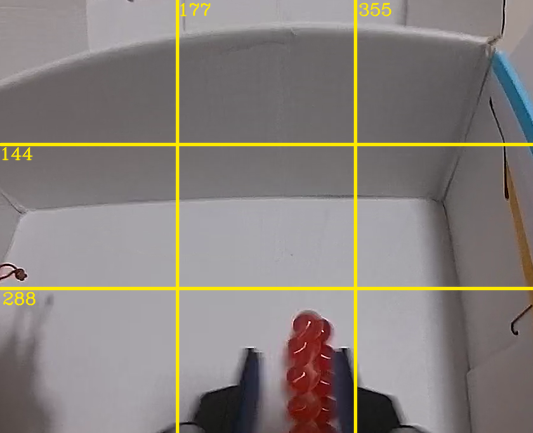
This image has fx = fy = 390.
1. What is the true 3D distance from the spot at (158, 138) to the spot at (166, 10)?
I'd say 0.236 m.
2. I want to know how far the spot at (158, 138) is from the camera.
Estimated at 0.221 m.
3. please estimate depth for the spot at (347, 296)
Depth: 0.211 m.
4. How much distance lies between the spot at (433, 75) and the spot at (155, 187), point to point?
Roughly 0.184 m.
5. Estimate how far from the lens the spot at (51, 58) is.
Looks like 0.326 m.
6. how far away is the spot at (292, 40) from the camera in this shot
Depth: 0.165 m.
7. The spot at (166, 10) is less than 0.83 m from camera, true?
Yes.
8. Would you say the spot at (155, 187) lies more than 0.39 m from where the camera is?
No.
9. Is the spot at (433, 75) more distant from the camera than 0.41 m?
No.
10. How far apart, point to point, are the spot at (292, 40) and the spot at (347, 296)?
Estimated: 0.137 m.
